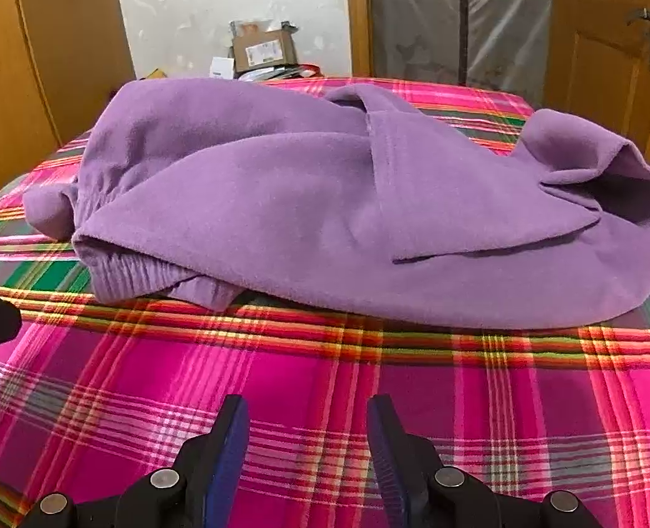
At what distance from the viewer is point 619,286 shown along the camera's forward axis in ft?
0.628

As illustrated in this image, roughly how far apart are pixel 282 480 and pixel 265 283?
9.1 cm

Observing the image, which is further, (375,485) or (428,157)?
(428,157)

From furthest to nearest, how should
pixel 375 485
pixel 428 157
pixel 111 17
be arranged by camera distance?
1. pixel 111 17
2. pixel 428 157
3. pixel 375 485

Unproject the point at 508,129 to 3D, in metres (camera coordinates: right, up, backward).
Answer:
(0.231, 0.175, -0.430)

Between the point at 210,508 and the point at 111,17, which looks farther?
the point at 111,17

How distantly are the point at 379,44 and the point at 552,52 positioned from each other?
746 mm

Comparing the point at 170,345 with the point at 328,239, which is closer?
the point at 170,345

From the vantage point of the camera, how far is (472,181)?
0.246 m

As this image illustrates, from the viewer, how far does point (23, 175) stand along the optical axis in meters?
0.878

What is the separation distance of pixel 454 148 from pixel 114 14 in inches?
65.87

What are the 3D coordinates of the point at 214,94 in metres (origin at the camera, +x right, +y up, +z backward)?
(-0.078, 0.124, -0.251)

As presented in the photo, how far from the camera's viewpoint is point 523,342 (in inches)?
7.14

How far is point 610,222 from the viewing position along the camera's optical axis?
0.220 meters

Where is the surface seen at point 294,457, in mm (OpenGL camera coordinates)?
(-12, -79, -144)

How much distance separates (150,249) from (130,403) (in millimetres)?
78

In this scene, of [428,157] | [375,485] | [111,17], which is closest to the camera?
[375,485]

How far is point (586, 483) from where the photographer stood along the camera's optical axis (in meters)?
0.118

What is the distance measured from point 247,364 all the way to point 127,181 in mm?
161

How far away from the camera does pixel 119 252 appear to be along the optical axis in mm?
198

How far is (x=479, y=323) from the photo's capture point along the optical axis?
0.606ft

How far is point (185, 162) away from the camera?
21.9 cm

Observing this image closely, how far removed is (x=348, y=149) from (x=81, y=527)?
26.2 centimetres
